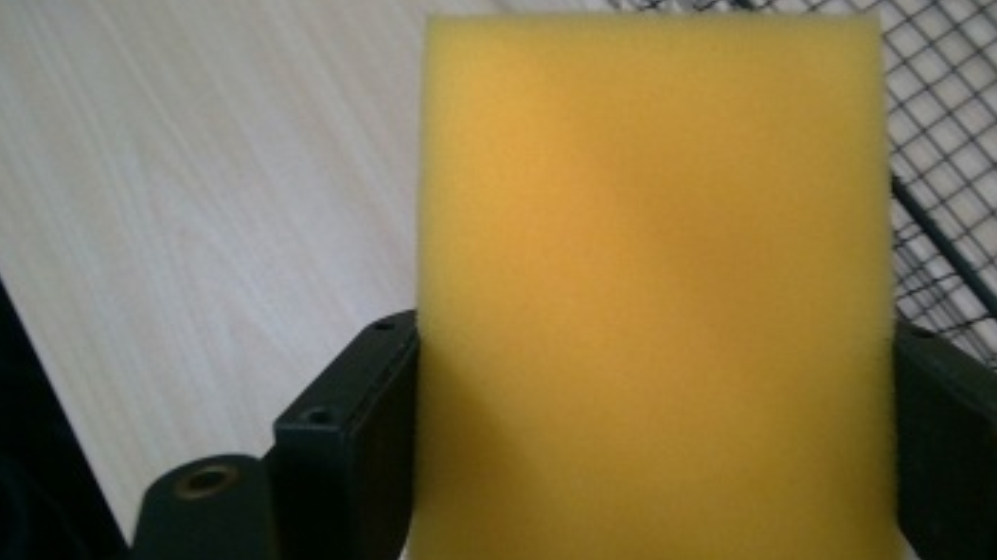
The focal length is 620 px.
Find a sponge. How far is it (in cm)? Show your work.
Position in the image: (649, 331)
Edge pixels: (421, 328), (890, 328)
Size in pixels = 890 − 421 = 469 px
Actual size ≈ 6.5 cm
Depth = focal length × actual size / size in pixels = 620 × 6.5 / 469 = 8.6 cm
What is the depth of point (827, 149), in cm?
8.7
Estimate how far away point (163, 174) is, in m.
0.24
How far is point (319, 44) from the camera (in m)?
0.25
